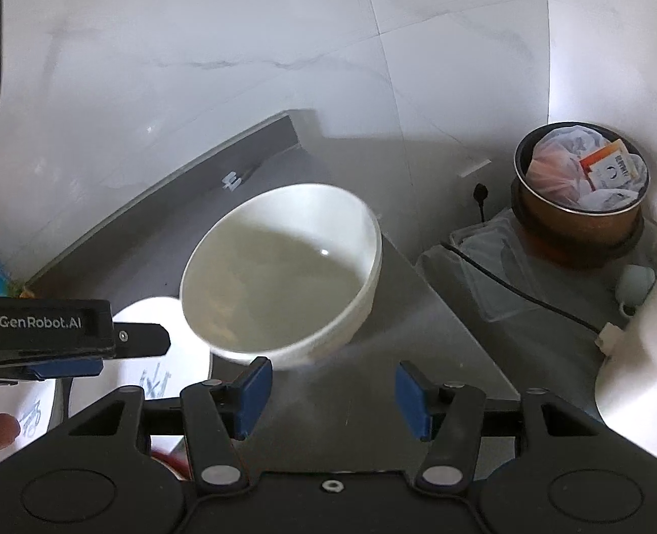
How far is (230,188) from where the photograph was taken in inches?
18.67

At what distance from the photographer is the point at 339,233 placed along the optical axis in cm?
30.0

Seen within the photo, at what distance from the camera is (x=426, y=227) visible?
2.483 feet

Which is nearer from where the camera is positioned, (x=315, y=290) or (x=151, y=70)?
(x=315, y=290)

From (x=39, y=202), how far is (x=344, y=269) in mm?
416

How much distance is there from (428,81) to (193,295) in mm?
489

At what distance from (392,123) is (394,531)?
591 millimetres

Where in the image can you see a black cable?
(519,292)

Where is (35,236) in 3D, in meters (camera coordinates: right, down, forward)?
(-0.412, -0.047, 0.410)

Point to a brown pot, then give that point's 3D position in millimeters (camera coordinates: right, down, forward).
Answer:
[580, 195], at (370, -108, 455)

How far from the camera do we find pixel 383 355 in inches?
10.88

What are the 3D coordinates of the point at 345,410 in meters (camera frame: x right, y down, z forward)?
(0.012, 0.103, 0.258)

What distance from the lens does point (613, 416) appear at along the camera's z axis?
346 millimetres

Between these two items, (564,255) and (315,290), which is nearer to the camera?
(315,290)

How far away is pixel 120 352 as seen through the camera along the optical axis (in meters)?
0.151

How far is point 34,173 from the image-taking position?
0.362 m

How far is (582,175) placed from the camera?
463mm

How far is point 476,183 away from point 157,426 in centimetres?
77.4

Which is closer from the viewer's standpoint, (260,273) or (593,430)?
(593,430)
